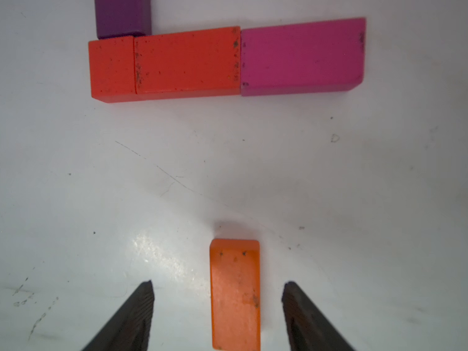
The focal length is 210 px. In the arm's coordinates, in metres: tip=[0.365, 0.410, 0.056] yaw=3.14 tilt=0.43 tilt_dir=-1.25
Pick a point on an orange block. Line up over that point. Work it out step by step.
Orange block: pixel (235, 296)
Where the gripper would land: (223, 271)
Error right in the image ≈ 0.007 m
Error up in the image ≈ -0.013 m
Image right, in the arm's axes = (cos(yaw), sin(yaw)) = (cos(3.14), sin(3.14)) = (-1.000, 0.002)
Image up, in the arm's axes = (-sin(yaw), cos(yaw)) = (-0.002, -1.000)
Move = error right × image right + error up × image up = 0.007 × (-1.000, 0.002) + (-0.013) × (-0.002, -1.000) = (-0.007, 0.013) m
Goal = tip + move = (0.365, 0.410) + (-0.007, 0.013) = (0.358, 0.423) m
Distance to move = √((-0.007)² + 0.013²) = 0.015 m
Lined up already (within 0.02 m)? 0.015 < 0.02, so yes
